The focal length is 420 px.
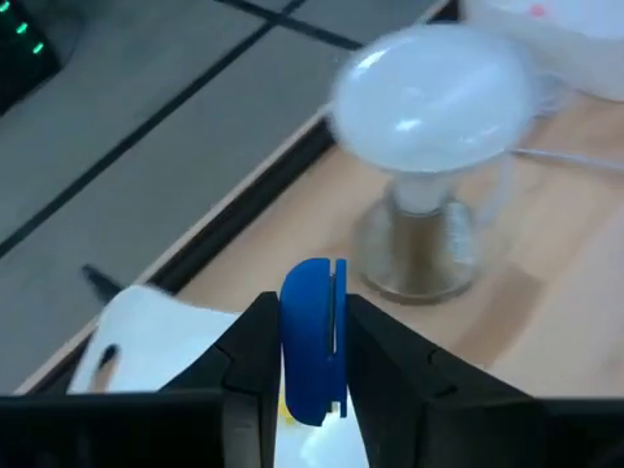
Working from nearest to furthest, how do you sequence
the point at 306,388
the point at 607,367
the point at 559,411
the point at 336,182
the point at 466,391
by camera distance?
the point at 559,411, the point at 466,391, the point at 306,388, the point at 607,367, the point at 336,182

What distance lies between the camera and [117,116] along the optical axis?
77.39 inches

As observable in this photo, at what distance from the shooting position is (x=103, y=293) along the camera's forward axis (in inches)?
13.91

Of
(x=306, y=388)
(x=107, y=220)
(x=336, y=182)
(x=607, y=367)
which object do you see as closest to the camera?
(x=306, y=388)

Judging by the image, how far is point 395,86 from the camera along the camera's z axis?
0.669 feet

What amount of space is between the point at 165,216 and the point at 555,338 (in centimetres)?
148.1

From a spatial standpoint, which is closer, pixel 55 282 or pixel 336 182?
pixel 336 182

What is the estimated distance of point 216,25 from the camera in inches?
86.91

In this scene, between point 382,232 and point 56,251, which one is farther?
point 56,251

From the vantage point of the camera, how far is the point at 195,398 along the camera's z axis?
0.035 meters

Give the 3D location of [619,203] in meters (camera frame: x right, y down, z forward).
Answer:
(0.233, -0.023, 0.337)

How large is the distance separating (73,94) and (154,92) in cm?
52.2

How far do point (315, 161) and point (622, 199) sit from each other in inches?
9.81

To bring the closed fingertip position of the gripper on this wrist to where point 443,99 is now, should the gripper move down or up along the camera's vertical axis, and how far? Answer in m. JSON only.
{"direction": "up", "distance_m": 0.081}

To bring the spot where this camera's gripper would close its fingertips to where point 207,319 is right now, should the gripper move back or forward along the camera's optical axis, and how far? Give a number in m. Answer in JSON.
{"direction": "forward", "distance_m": 0.178}

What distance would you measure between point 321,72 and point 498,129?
1766 millimetres

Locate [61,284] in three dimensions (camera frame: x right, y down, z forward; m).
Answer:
(-0.939, 0.188, 1.499)

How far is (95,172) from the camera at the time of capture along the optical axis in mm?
1785

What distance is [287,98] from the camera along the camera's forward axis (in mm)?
1786

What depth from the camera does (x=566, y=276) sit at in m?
0.315

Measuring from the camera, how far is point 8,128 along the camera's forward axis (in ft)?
6.891

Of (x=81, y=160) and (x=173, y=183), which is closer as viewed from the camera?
(x=173, y=183)

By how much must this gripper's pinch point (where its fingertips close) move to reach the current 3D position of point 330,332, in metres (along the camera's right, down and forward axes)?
(0.003, 0.002, -0.014)

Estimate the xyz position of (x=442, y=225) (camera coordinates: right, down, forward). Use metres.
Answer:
(0.088, -0.006, 0.295)

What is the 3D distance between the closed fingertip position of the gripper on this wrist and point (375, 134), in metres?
0.117

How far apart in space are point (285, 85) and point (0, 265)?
140.8 centimetres

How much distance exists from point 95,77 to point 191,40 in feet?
1.839
